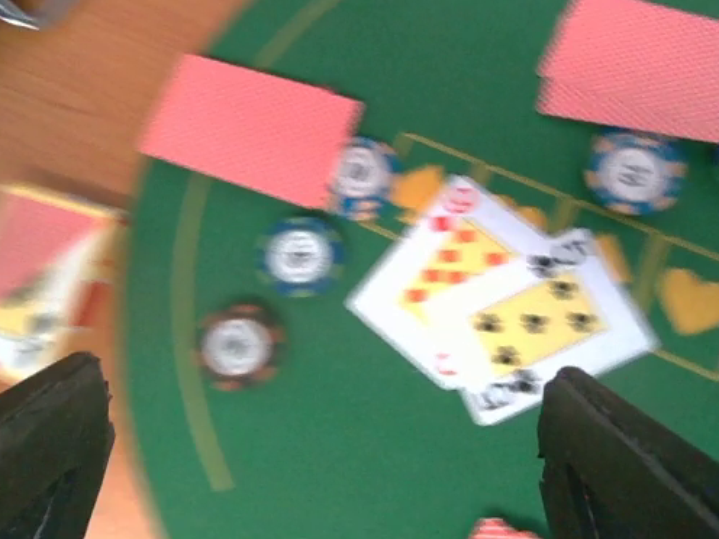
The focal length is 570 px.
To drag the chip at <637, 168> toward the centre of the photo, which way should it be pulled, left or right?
Left
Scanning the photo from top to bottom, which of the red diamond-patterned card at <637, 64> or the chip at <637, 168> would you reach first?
The red diamond-patterned card
